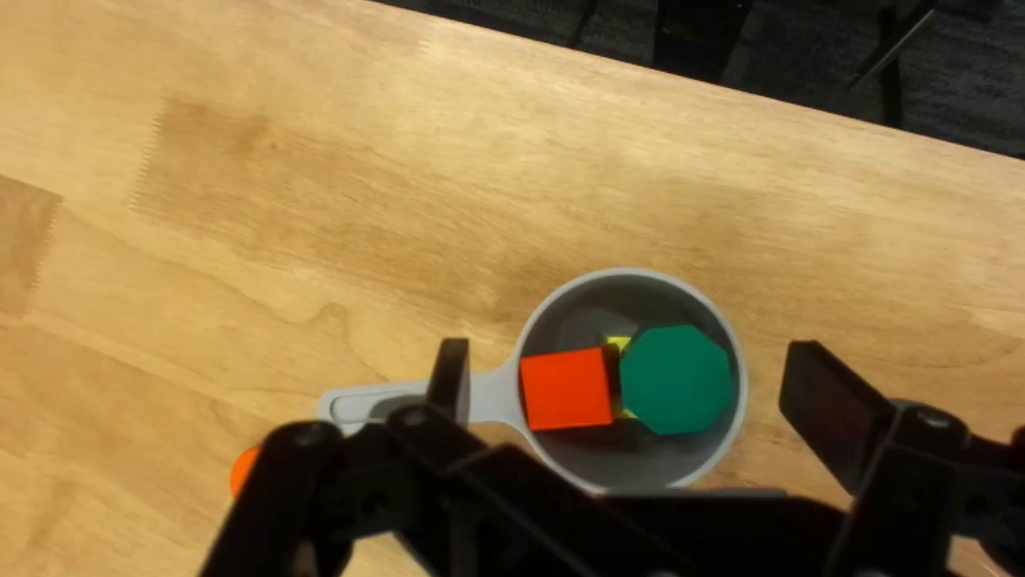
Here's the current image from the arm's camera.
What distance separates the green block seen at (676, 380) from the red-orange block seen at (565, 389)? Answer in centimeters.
4.0cm
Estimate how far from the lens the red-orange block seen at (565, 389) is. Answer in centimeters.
21.6cm
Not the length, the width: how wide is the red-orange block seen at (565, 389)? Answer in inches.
1.2in
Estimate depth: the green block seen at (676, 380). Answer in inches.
8.3in
